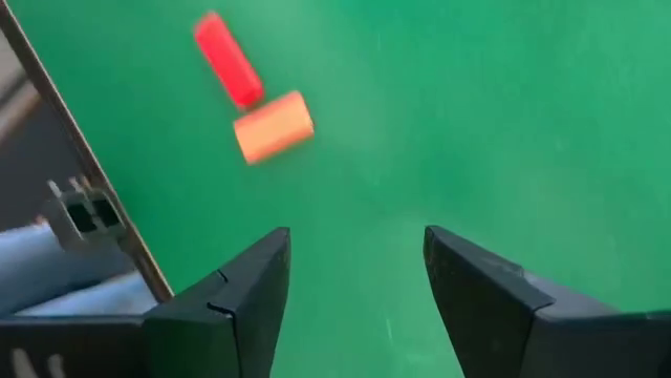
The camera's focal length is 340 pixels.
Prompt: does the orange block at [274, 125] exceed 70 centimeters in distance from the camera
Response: no

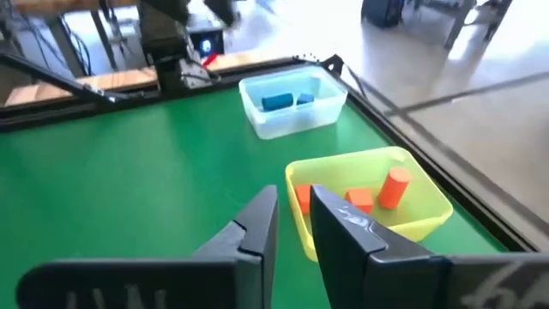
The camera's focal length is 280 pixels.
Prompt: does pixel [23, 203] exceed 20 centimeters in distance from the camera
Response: yes

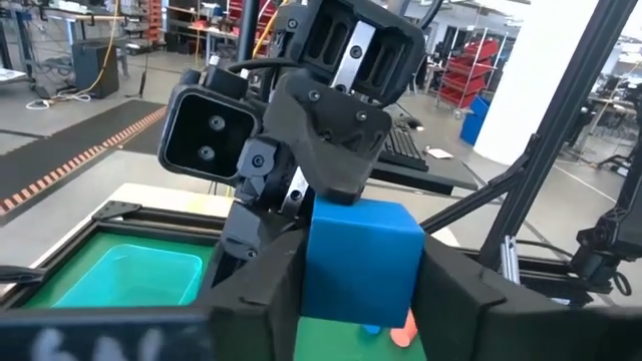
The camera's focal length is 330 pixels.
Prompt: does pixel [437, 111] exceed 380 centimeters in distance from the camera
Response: yes

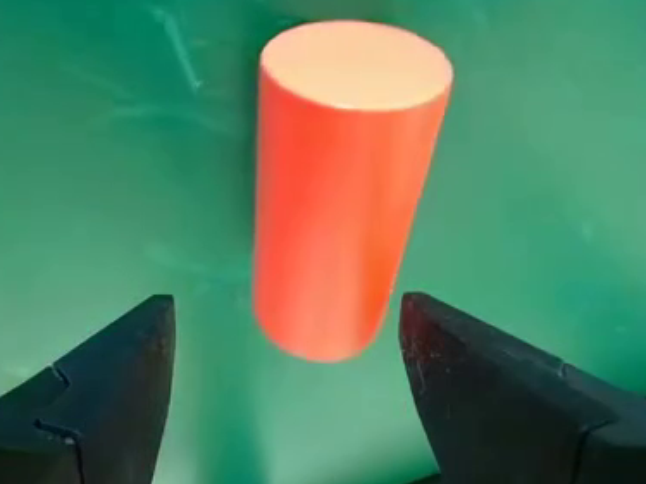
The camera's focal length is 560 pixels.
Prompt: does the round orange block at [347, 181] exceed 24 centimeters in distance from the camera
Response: no

